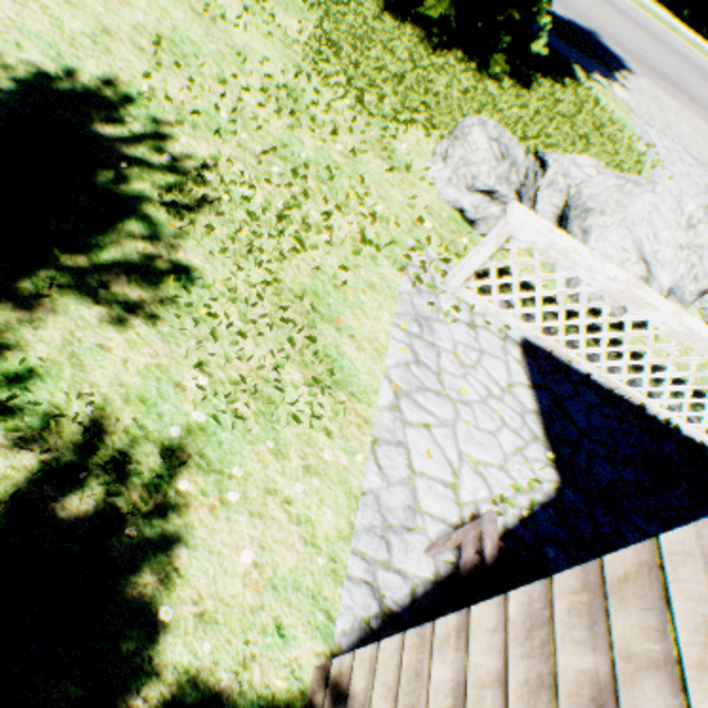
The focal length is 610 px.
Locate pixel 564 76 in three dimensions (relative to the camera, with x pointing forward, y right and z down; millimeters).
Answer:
(14458, 4430, -6002)

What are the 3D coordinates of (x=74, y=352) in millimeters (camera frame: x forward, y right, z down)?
(3949, -1931, -16)

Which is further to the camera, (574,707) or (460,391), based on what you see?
(460,391)

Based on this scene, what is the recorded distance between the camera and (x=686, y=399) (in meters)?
7.58

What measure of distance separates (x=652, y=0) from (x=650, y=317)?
94.1 ft

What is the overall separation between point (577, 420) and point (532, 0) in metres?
8.49

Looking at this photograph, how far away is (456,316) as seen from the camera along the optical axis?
6773 millimetres

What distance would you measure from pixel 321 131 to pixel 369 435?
4249 mm

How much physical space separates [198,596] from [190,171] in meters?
4.00

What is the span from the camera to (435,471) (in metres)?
5.22

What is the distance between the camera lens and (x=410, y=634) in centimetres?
299

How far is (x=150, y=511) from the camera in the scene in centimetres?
356

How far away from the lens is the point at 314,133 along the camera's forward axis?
7.44 meters

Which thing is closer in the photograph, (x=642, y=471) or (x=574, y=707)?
(x=574, y=707)

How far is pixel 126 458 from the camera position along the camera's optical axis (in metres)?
3.66

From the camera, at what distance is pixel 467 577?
4073 millimetres

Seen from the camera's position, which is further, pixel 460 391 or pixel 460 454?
pixel 460 391

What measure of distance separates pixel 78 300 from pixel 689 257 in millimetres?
6973

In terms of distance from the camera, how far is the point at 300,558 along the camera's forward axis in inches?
158

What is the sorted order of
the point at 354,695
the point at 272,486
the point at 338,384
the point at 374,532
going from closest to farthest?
the point at 354,695 → the point at 272,486 → the point at 374,532 → the point at 338,384

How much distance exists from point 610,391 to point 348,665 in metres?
5.23

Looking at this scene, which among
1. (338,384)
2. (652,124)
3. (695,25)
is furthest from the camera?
(695,25)

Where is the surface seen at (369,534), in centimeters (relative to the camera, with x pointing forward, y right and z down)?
(446, 9, 132)
